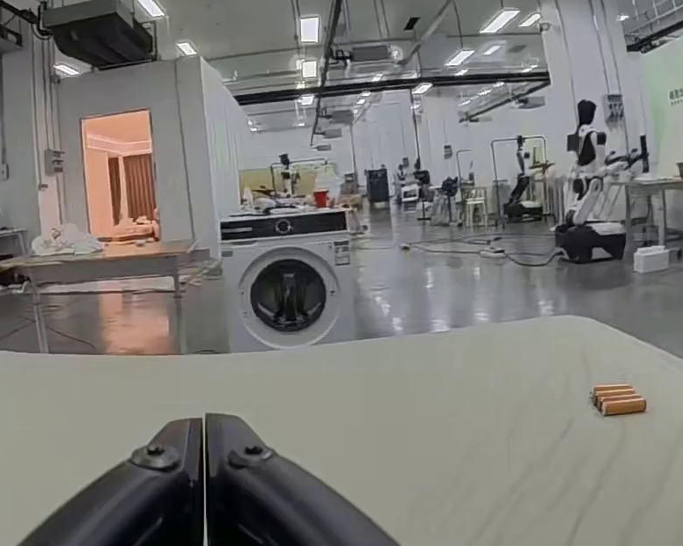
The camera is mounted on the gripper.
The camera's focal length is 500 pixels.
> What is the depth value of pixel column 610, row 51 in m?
6.42
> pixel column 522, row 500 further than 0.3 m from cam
Yes
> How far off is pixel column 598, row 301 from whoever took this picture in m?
3.47
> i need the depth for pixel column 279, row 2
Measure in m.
8.30
